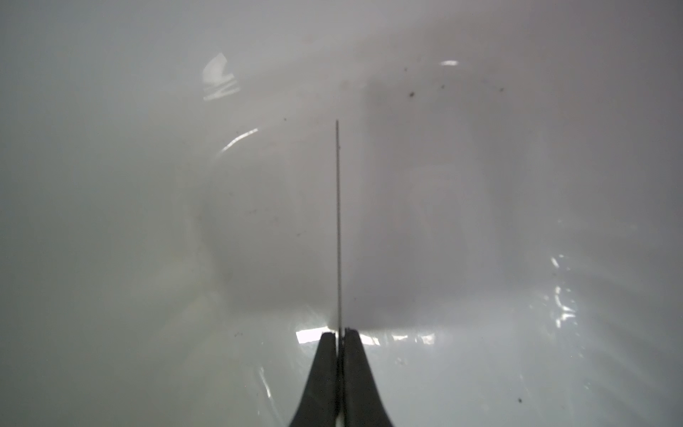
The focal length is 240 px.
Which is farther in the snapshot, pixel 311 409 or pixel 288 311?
pixel 288 311

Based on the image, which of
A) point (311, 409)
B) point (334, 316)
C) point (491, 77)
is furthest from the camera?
point (334, 316)

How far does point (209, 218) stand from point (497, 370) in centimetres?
13.1

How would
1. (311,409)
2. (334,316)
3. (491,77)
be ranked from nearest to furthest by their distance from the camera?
(311,409) < (491,77) < (334,316)

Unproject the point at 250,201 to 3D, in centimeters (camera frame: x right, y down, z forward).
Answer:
(-3.5, -0.2, 9.8)

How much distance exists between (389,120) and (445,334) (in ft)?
0.27

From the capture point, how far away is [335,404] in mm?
66

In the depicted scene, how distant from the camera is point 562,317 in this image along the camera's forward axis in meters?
0.09

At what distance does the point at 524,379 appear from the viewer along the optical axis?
9.4cm

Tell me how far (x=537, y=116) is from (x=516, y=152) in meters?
0.01

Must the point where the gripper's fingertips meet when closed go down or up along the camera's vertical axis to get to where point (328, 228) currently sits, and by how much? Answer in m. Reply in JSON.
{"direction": "up", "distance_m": 0.042}

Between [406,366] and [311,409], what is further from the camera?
[406,366]

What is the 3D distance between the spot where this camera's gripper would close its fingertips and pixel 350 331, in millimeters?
9

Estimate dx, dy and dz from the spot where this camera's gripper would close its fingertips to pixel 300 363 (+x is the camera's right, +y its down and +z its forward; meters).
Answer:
(-0.016, 0.018, 0.017)

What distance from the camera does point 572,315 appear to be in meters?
0.09

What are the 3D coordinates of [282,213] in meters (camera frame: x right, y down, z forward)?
(-0.022, 0.003, 0.098)

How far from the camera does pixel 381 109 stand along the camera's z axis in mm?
88

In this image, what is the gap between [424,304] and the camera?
9.5 cm

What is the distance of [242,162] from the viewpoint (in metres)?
0.10

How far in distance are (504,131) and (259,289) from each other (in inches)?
4.43

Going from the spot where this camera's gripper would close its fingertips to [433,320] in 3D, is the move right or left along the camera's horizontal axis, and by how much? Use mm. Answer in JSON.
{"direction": "right", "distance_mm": 39}

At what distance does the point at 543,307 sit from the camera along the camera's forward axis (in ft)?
0.29

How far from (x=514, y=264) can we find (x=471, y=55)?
7.2 cm

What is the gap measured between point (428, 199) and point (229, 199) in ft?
0.26

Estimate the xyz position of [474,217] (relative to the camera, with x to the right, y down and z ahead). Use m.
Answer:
(0.052, 0.004, 0.091)

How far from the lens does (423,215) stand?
0.304 ft
